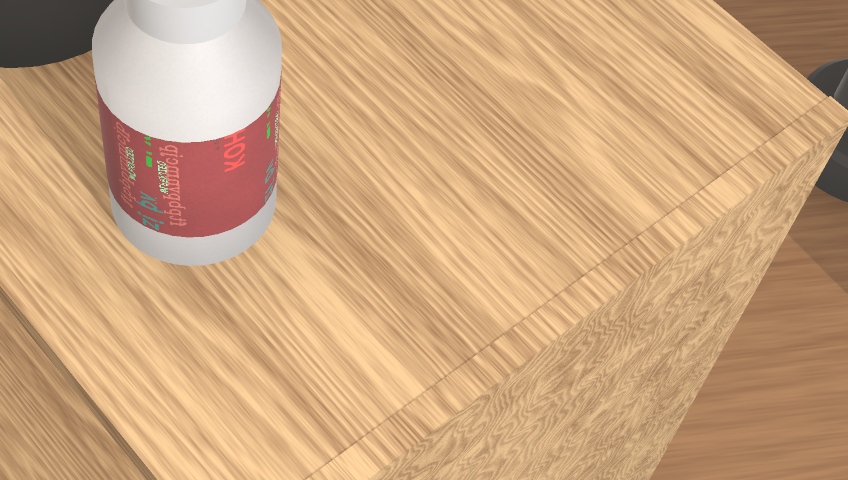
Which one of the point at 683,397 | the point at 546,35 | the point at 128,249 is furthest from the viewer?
the point at 683,397

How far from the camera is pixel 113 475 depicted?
0.704 m

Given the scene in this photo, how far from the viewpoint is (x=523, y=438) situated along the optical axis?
0.481 metres

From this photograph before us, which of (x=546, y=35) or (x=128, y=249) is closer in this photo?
(x=128, y=249)

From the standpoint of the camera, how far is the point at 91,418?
720mm

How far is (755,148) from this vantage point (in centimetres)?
47.0

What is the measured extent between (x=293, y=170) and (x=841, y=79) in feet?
1.669

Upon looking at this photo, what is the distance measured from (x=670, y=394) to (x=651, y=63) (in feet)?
0.561

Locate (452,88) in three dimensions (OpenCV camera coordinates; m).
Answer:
(0.009, -0.049, 0.471)

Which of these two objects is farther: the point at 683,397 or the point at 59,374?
the point at 59,374

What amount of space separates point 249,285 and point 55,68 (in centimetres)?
10.0

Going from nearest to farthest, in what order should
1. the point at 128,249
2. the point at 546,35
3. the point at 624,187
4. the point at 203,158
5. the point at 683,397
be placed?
the point at 203,158 → the point at 128,249 → the point at 624,187 → the point at 546,35 → the point at 683,397

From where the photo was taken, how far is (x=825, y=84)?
858mm

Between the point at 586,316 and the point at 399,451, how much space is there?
71mm

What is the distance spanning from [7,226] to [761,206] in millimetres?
238

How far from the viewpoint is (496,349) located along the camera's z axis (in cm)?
41.9

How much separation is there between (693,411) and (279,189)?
39.0 cm

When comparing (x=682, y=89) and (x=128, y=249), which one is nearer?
(x=128, y=249)

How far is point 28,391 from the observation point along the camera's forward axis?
2.375 ft

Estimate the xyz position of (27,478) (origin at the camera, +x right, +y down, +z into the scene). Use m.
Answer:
(-0.189, 0.113, 0.699)

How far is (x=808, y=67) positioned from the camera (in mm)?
912

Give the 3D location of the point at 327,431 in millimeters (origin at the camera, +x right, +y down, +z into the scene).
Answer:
(-26, 52, 400)

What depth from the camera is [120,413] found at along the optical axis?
1.299 ft
